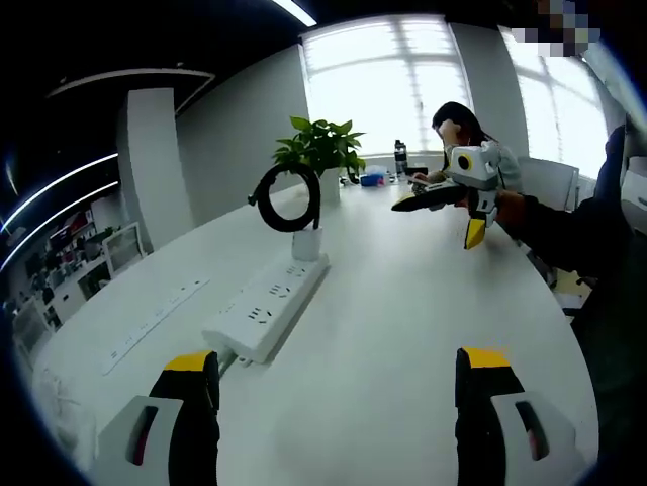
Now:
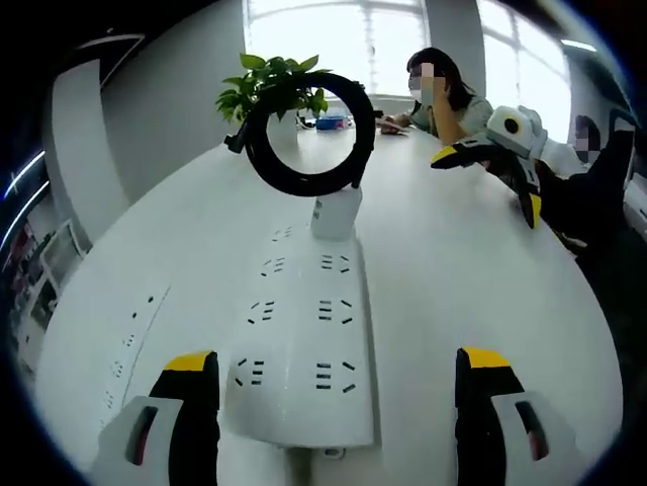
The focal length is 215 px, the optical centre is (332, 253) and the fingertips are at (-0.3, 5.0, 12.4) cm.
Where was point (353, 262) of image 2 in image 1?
[308, 273]
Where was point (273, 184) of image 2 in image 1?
[271, 225]
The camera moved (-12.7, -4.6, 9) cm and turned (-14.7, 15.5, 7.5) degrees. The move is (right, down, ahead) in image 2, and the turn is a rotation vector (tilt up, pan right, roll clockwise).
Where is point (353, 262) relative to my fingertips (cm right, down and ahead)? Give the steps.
Match in image 1: (308, 273)
Lens distortion: small
Without the rotation = (308, 273) rotated by (14.7, -15.5, -7.5) degrees = (244, 224)
Shift in x = 244 - 353 = -109 px
Pixels from centre = 244 - 332 = -88 px
Depth = (focal length × move right - pixels from centre × move ahead) / shift = (215 × (-12.7) - (-88) × 9) / (-109) = (-2730.5 - (-792)) / (-109) = -1938.5 / (-109) = 17.8 cm
Right of the camera = (x - centre x) × depth / focal length = (353 - 332) × 17.8 / 215 = 1.7 cm
Down from the camera = (y - centre y) × depth / focal length = (262 - 253) × 17.8 / 215 = 0.7 cm
From the fingertips = (right, down, depth) - fingertips = (1.7, 0.7, 17.8) - (-0.3, 5.0, 12.4) = (2.0, -4.3, 5.4) cm
Between the fingers? no
